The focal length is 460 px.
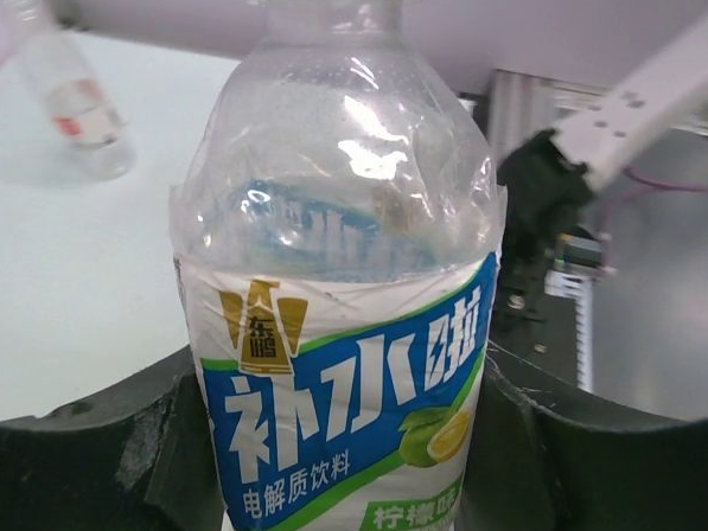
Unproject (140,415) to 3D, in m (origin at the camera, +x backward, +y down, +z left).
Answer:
(-0.073, 0.024, 0.034)

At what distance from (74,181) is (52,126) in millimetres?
114

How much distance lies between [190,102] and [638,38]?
624 millimetres

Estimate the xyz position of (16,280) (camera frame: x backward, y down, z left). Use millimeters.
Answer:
(-509, 17, 378)

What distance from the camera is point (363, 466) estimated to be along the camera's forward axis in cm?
8.9

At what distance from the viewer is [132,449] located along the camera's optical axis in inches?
2.73

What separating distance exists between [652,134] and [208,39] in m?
0.672

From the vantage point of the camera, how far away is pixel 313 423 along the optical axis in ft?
0.281

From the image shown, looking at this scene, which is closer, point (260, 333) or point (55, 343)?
point (260, 333)

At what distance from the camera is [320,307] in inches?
3.07

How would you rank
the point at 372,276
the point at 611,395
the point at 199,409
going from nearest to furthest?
the point at 372,276
the point at 199,409
the point at 611,395

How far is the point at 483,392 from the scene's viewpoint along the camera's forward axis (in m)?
0.100

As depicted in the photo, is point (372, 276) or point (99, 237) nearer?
point (372, 276)

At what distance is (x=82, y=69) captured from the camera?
47.1 cm

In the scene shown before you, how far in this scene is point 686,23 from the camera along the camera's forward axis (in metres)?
0.595

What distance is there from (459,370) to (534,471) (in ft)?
0.068

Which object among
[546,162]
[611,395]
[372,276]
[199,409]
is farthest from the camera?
[611,395]

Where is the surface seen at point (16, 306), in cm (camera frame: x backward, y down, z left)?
(-49.3, 4.4, 36.6)

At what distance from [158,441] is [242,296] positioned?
0.095 feet

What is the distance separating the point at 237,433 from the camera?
0.291 feet

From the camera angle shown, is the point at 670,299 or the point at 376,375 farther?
the point at 670,299

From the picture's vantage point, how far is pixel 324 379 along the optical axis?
0.271 ft

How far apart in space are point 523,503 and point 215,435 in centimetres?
6.0
